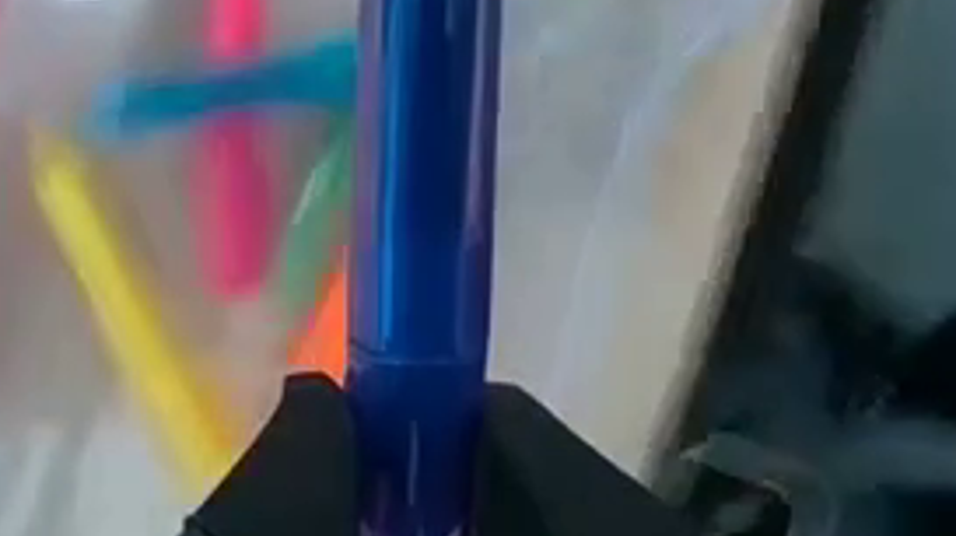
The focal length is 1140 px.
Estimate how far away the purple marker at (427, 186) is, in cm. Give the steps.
True span ≈ 1.2 cm
Edge pixels: (354, 184), (490, 189)
Span in pixels = √((490 - 354)² + (189 - 184)²) = 136 px
Distance from the camera = focal length × true span / span in pixels = 1140 × 1.2 / 136 = 10.1 cm
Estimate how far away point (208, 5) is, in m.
0.241
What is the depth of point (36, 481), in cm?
23.8
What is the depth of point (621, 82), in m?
0.268
